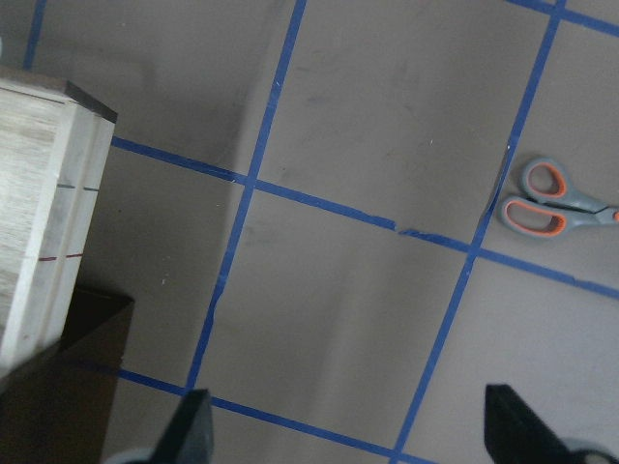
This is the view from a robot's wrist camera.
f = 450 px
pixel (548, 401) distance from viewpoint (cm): 48.0
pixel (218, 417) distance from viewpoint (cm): 49.0
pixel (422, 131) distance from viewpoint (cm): 44.3
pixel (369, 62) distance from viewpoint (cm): 43.5
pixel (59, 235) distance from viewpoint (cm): 31.9
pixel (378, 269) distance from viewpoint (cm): 46.4
